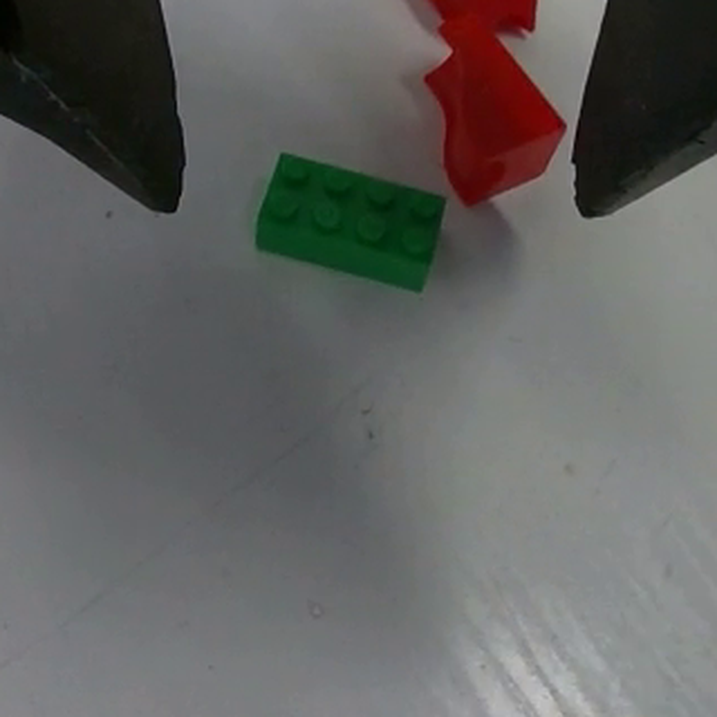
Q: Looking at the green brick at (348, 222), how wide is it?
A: about 1.8 centimetres
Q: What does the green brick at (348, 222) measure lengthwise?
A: about 3.1 centimetres
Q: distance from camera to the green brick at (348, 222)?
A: about 15.7 centimetres
